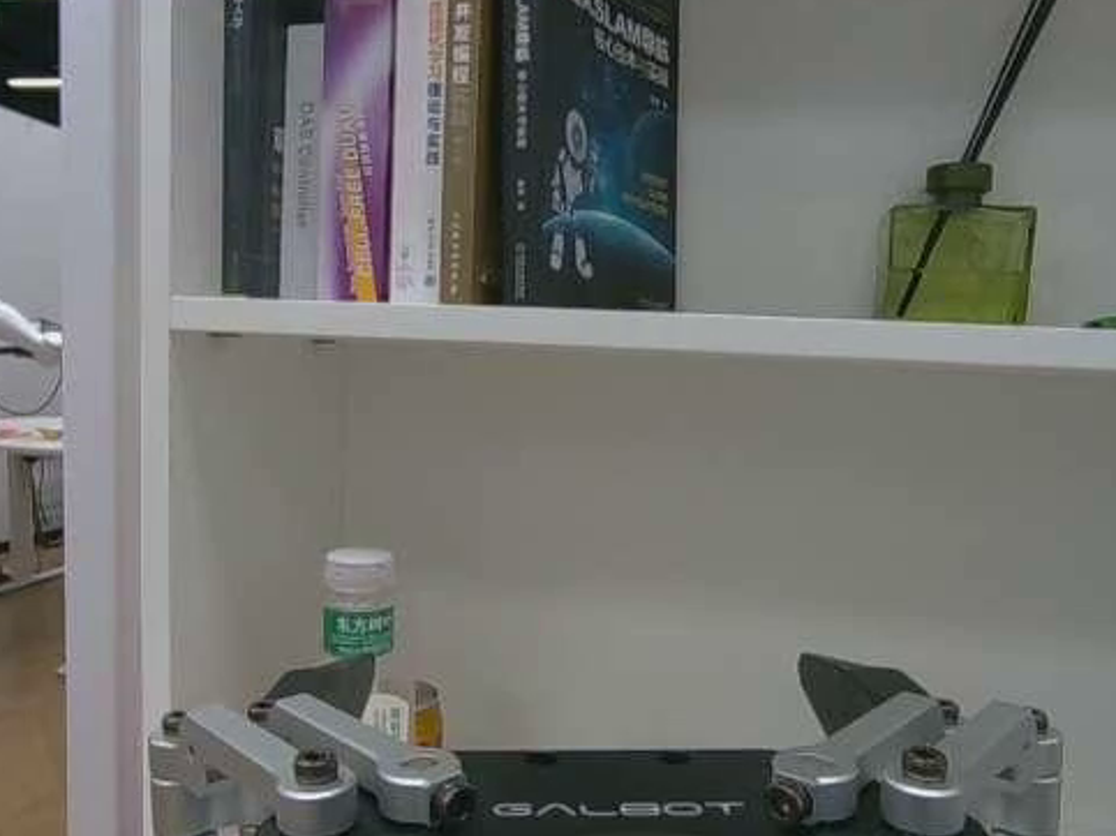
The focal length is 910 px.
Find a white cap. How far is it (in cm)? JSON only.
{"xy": [350, 566], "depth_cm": 42.5}
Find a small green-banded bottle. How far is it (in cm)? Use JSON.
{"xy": [978, 266], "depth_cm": 59.3}
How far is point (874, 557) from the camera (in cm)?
66.1
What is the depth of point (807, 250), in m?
0.645
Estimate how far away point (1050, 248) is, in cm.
61.7
